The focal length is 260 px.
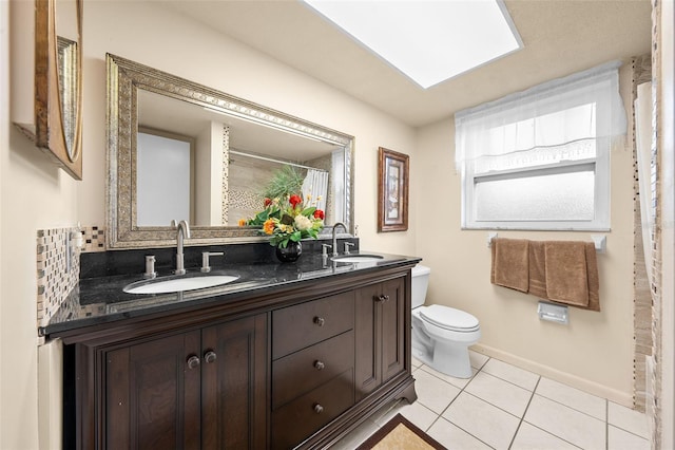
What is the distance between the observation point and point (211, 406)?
936mm

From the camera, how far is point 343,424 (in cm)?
136

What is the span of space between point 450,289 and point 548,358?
2.82 feet

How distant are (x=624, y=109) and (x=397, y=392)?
7.80 ft

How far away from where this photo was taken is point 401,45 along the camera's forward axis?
1.64m

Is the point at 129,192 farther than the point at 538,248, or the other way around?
the point at 538,248

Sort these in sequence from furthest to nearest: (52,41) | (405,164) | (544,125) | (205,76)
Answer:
(405,164)
(544,125)
(205,76)
(52,41)

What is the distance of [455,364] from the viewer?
2039 millimetres

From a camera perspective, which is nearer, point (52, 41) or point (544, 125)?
point (52, 41)

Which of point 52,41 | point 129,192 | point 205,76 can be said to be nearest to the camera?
point 52,41

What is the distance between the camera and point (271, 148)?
175 centimetres

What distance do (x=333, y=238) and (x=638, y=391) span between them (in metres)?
2.19

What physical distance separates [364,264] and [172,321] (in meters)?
0.99

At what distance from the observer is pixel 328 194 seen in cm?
209

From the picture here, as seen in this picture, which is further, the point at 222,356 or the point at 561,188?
the point at 561,188

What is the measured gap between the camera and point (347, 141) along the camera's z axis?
2178 millimetres

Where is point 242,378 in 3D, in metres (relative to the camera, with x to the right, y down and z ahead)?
(-0.37, 0.59, 1.00)

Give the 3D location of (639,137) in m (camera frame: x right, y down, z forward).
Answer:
(1.63, -0.47, 1.41)

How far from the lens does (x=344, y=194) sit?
2.17 meters

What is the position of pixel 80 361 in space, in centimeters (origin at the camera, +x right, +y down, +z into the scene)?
(-72, 38, 73)

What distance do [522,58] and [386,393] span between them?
7.54 ft

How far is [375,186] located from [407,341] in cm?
133

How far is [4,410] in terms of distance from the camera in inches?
17.1
